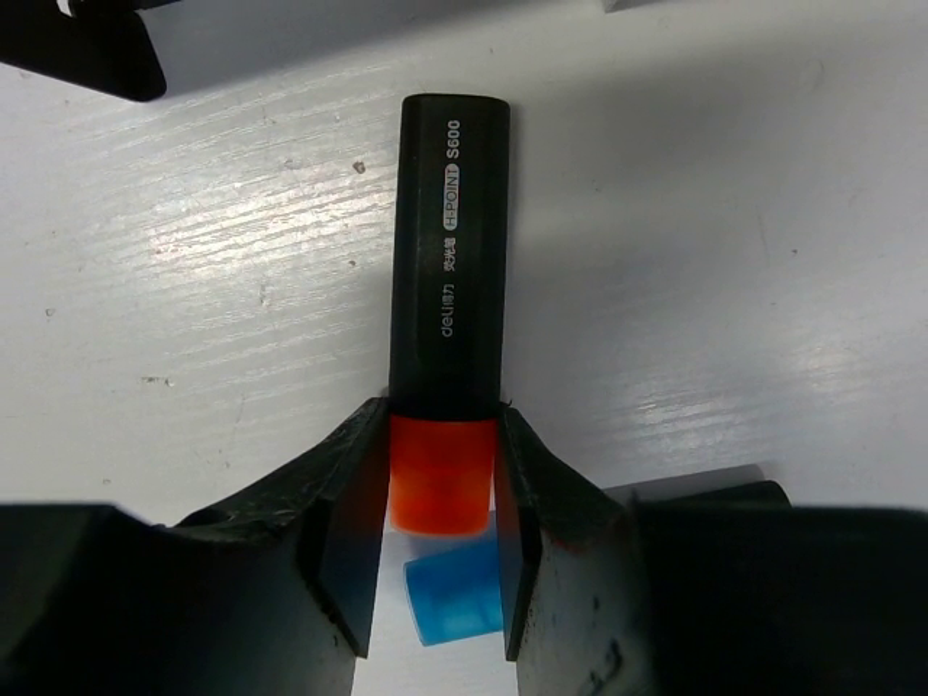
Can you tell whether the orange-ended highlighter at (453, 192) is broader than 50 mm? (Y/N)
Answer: N
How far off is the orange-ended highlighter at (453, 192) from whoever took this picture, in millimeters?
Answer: Roughly 128 mm
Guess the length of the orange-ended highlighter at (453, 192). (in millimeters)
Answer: Roughly 103 mm
